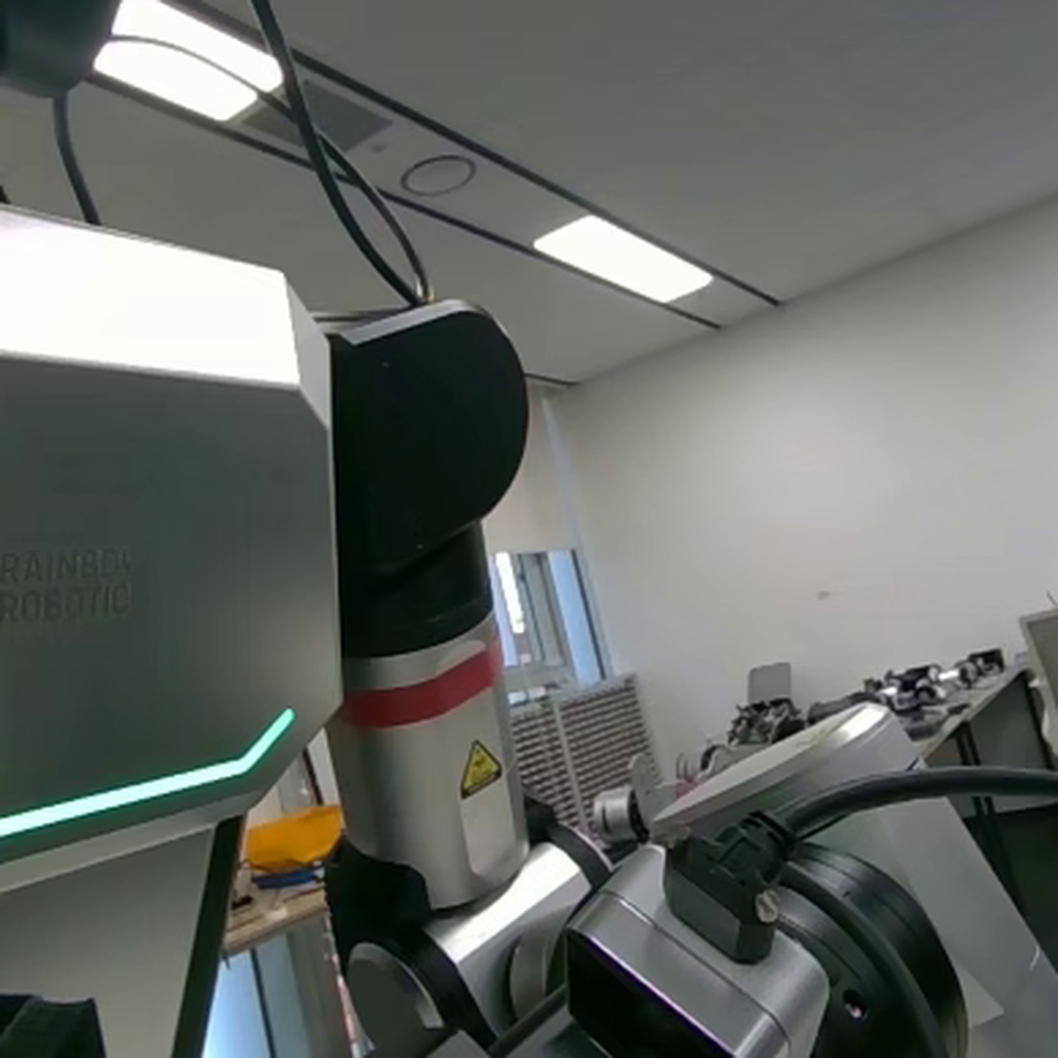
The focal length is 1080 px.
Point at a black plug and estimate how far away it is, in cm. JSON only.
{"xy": [726, 890], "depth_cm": 17.6}
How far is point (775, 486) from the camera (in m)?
5.352
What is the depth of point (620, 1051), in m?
0.199
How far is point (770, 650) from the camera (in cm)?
526.5
